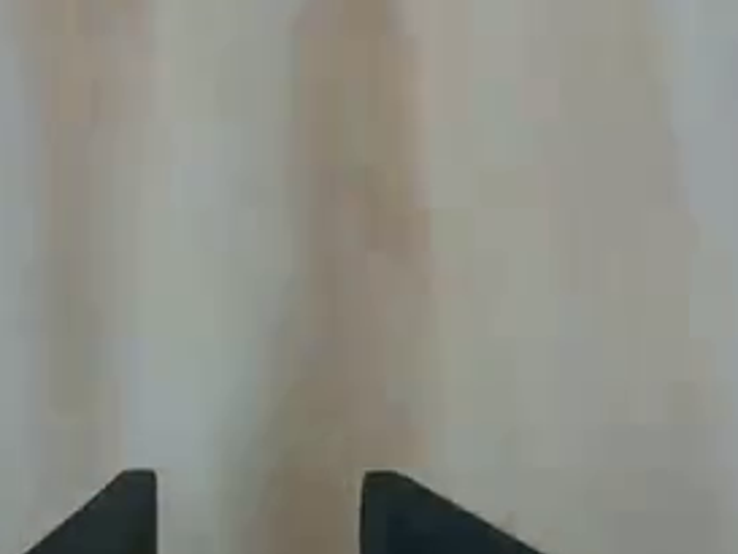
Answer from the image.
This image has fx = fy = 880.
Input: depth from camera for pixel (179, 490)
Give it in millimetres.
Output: 141
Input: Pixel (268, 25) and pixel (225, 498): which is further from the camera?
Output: pixel (268, 25)
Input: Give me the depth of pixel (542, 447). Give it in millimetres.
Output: 152
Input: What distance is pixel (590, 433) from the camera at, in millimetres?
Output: 154
